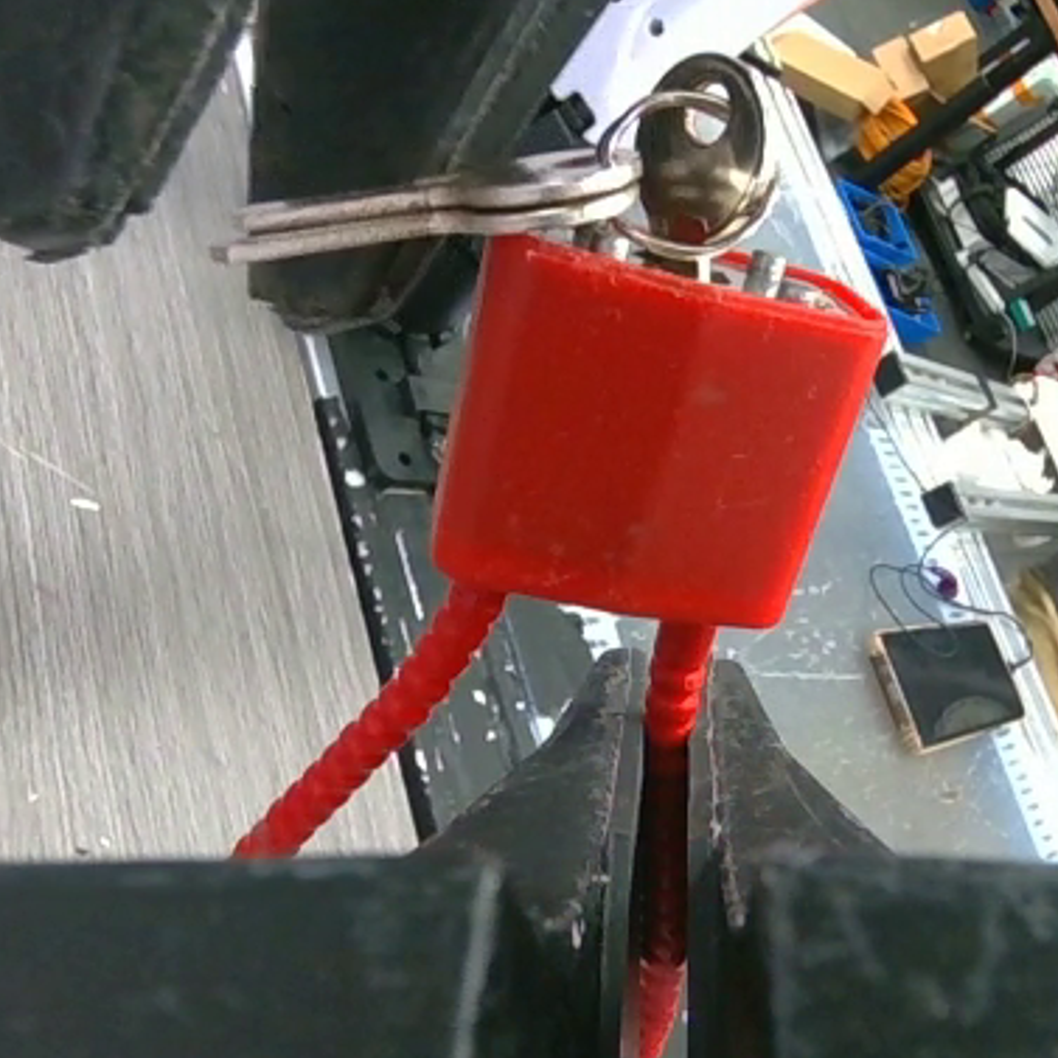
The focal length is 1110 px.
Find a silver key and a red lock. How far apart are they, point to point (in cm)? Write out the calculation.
Silver key: at (576, 186), depth ≈ 8.4 cm
Red lock: at (652, 430), depth ≈ 8.9 cm
Gap across the image ≈ 1.9 cm
Depth gap = 8.9 - 8.4 = 0.5 cm
Distance = sqrt(gap across the image^2 + depth gap^2) = sqrt(1.9^2 + 0.5^2) = 2.0 cm
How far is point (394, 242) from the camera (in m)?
0.095
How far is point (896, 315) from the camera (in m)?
3.259
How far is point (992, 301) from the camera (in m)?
3.818
